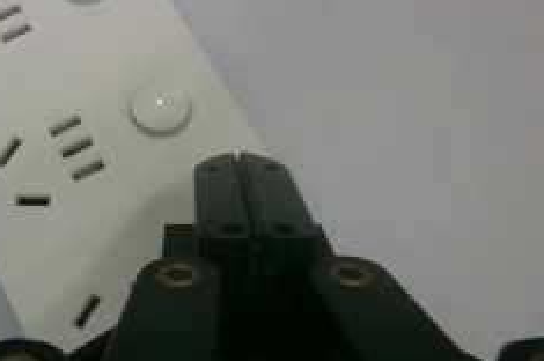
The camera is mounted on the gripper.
From the camera's viewpoint, should the round button seen at 163,98 be moved left or right to close the sideways gap to the power strip seen at 79,109?
Answer: left
Hit the round button seen at 163,98 sideways toward the nearest side edge of the frame. Which way is that, right or left?
Answer: left
Were the photo reflected across its horizontal midline, where would the power strip seen at 79,109 end up, right or left?
Answer: left
